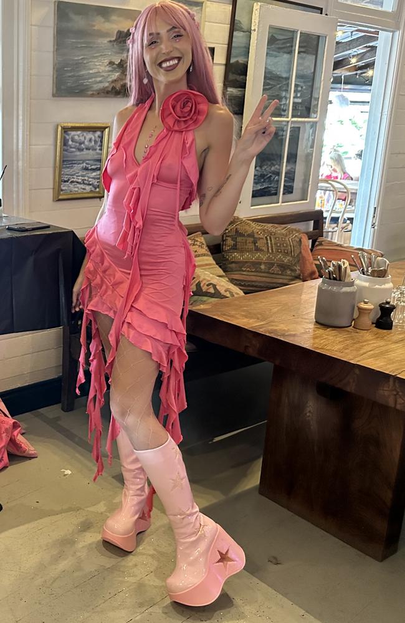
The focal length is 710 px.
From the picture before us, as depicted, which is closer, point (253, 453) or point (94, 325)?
point (94, 325)

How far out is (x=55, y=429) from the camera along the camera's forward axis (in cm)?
365

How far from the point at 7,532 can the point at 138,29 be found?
6.23 feet

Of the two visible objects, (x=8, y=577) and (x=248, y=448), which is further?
(x=248, y=448)

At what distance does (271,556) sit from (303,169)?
3198mm

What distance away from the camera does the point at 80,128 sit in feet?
12.0

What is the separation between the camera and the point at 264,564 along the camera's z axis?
2.64 meters

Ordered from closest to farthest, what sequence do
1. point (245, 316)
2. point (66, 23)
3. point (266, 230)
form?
point (245, 316)
point (66, 23)
point (266, 230)

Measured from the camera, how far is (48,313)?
2.97m

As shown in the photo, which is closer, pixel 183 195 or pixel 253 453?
pixel 183 195

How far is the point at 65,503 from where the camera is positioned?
2977mm

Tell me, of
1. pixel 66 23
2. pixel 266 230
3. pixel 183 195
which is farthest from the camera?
pixel 266 230

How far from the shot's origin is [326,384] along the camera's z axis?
2.73 m

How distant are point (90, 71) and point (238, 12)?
3.93 feet

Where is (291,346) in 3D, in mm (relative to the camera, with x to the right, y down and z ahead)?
(320, 124, 2547)

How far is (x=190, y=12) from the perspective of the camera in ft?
7.66

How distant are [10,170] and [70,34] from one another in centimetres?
72

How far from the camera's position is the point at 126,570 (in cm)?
254

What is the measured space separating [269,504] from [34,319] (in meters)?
1.28

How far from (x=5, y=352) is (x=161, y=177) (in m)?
1.73

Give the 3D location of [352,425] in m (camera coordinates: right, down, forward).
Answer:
(0.59, 0.45, 2.79)

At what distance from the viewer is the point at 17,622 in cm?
224

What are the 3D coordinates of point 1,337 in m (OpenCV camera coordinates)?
(-1.02, 0.13, 3.62)
